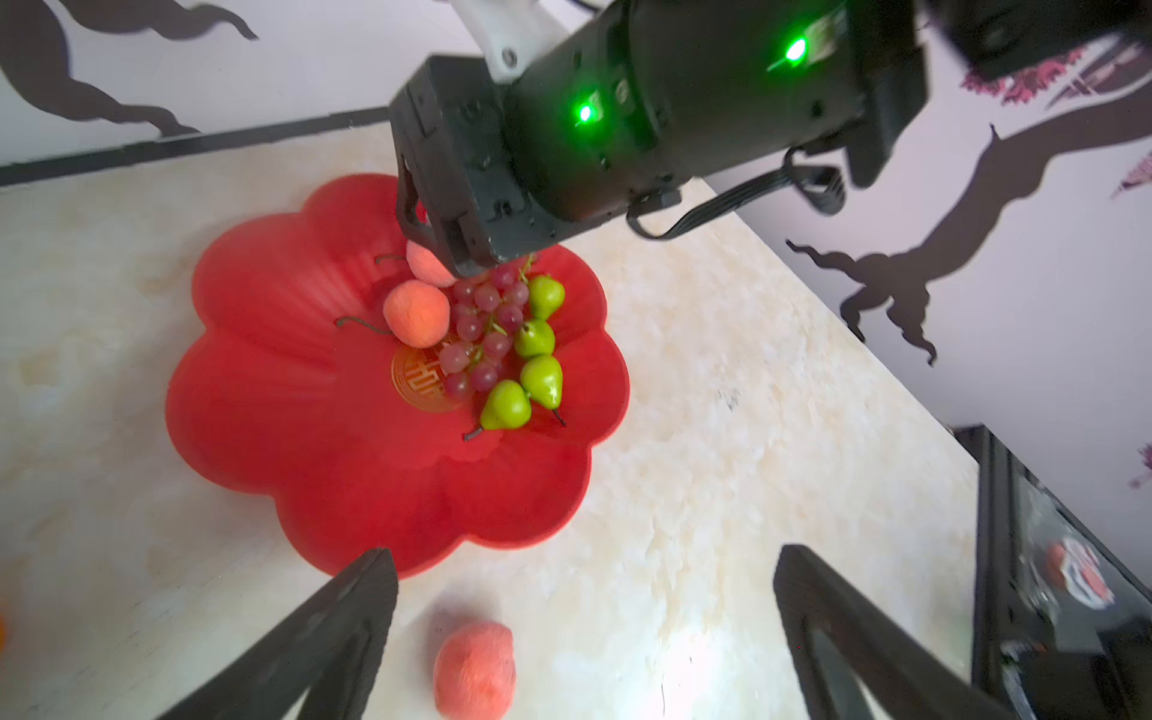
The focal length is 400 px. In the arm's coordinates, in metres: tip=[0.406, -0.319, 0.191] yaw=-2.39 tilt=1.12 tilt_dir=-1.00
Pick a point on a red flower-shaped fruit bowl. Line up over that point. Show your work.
Red flower-shaped fruit bowl: pixel (293, 423)
Where the gripper would land: (466, 619)
Error right in the picture ≈ -0.113 m
Error up in the picture ≈ 0.085 m
Picture right, in the arm's axes = (cos(yaw), sin(yaw)) = (cos(-2.39), sin(-2.39)) = (-0.731, -0.683)
Picture up, in the arm's axes = (-sin(yaw), cos(yaw)) = (0.683, -0.731)
Move = error right × picture right + error up × picture up = -0.113 × (-0.731, -0.683) + 0.085 × (0.683, -0.731) = (0.141, 0.015) m
Target = tip + move = (0.406, -0.319) + (0.141, 0.015) = (0.547, -0.304) m
Distance to move = √(0.141² + 0.015²) = 0.142 m
Lined up before the move (within 0.02 m)? 0.142 ≥ 0.02, so no
